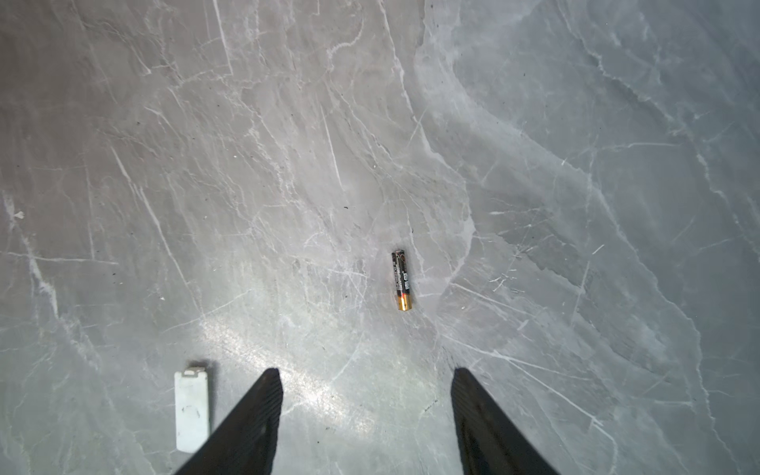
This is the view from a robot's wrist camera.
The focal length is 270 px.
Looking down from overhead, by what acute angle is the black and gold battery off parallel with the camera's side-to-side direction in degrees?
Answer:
83
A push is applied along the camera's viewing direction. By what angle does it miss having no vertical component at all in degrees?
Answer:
88
